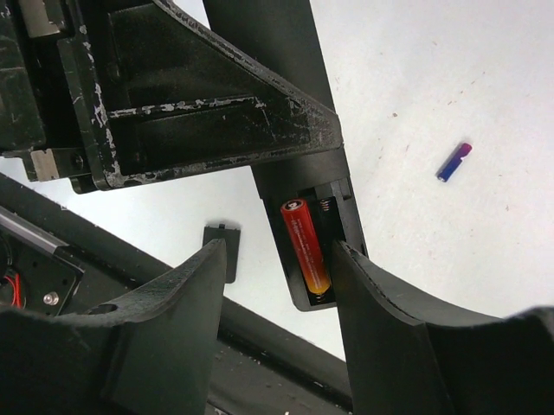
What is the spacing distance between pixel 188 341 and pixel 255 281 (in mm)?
263

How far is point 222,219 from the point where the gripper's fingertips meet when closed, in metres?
0.217

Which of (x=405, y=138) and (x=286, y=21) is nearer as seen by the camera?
(x=286, y=21)

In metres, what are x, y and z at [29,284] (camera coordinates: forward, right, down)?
(0.361, -0.271, 0.081)

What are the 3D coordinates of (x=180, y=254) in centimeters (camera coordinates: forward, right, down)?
(36.0, -10.7, 4.8)

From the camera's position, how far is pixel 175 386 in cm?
8.0

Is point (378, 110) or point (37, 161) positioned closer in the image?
point (37, 161)

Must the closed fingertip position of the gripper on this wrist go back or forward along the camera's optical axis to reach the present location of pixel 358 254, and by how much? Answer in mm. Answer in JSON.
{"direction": "back", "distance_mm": 27}

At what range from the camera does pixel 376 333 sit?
0.079 m

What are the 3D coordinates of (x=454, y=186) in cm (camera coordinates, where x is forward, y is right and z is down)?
(33.7, 17.5, -2.3)

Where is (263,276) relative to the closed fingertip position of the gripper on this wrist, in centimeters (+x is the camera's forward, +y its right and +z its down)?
(20.1, -1.7, 5.2)

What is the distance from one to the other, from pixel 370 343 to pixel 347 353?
0.033 meters

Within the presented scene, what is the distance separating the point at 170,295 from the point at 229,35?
0.094m

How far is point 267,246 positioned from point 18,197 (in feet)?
0.968

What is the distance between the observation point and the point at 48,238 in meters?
0.372

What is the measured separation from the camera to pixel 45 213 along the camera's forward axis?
38.1cm

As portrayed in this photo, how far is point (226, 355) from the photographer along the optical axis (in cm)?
34.6

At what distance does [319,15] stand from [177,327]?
14.64 inches

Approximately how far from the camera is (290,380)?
0.340 metres

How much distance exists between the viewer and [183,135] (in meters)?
0.122

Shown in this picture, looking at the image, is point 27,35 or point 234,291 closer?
point 27,35

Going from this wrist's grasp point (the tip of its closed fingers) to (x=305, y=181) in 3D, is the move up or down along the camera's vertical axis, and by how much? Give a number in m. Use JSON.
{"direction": "up", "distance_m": 0.028}

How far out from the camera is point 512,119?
33.5cm

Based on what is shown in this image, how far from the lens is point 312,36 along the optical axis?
0.410 feet

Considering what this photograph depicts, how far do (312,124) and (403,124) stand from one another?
258mm

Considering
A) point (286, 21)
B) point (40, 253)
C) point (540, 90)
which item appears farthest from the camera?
point (40, 253)

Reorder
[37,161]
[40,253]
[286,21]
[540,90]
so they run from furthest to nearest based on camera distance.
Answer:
1. [40,253]
2. [540,90]
3. [286,21]
4. [37,161]
